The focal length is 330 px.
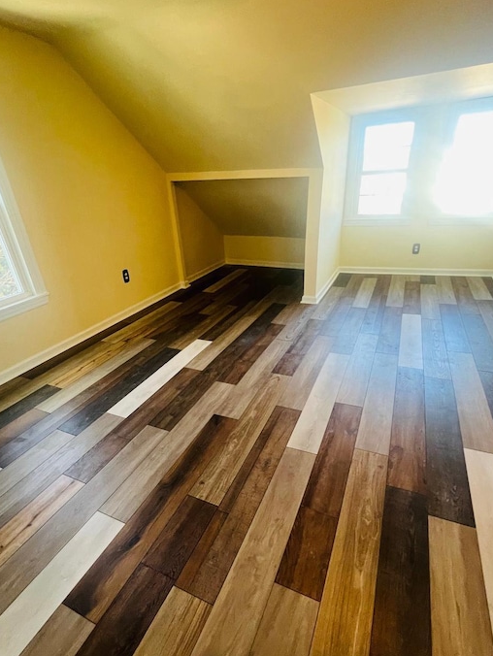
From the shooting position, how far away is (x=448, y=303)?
3.29 metres

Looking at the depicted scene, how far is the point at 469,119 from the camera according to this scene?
357cm

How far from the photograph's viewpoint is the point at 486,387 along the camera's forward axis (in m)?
2.02

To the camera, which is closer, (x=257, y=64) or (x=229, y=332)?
(x=257, y=64)

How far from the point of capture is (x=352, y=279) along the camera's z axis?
4116mm

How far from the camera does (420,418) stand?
1785 millimetres

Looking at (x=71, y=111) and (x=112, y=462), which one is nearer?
(x=112, y=462)

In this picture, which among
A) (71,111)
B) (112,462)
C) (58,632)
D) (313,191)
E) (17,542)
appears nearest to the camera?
(58,632)

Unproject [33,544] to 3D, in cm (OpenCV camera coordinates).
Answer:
(-84, 86, 119)

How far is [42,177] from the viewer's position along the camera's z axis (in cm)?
243

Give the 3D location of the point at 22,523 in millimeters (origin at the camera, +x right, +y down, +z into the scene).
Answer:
(-937, 824, 1273)

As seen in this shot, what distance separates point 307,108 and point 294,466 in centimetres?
238

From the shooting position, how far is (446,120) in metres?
3.59

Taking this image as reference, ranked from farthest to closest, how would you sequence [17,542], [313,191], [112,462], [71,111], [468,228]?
[468,228], [313,191], [71,111], [112,462], [17,542]

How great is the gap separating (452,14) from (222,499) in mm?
2522

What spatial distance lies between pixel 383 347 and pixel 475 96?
2.60 meters

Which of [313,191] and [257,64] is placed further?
[313,191]

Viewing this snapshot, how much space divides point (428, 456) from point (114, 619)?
146cm

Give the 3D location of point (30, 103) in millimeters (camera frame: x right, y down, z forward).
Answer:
(-1438, -1470, 2327)

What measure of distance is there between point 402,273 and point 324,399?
2894 millimetres

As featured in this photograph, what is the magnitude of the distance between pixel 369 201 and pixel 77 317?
350cm

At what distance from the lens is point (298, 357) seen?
8.05 feet

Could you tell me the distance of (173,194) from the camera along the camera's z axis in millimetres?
3791
